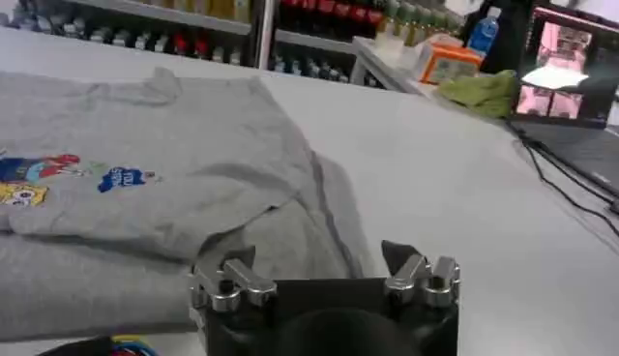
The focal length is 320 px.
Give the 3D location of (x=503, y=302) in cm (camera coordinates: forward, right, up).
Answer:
(27.2, 16.3, -10.2)

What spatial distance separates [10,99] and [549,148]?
2.720ft

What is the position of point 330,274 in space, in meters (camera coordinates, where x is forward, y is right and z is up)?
(0.255, 0.013, -0.072)

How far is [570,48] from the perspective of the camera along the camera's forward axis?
702 millimetres

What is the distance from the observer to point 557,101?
2.377 ft

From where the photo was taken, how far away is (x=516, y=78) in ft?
2.20

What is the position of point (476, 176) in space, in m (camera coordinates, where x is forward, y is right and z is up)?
(0.459, 0.234, 0.010)

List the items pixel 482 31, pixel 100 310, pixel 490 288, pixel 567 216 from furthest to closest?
pixel 482 31
pixel 567 216
pixel 490 288
pixel 100 310

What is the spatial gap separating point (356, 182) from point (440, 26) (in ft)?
4.41

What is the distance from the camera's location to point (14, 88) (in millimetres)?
373

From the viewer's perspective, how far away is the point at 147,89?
44.4 centimetres

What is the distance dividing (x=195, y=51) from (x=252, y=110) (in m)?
0.99

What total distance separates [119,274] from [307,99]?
1.359 feet

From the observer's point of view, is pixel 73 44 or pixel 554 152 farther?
pixel 554 152

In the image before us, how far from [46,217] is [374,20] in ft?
4.53

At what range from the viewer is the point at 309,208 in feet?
1.04

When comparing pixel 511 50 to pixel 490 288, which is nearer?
pixel 490 288

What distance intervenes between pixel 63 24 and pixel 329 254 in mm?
1444

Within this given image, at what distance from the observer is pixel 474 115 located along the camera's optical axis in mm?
704

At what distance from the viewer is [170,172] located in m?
0.31

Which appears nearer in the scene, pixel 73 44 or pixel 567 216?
pixel 567 216

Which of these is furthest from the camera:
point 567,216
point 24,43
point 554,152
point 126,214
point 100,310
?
point 554,152

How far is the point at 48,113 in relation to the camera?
346mm
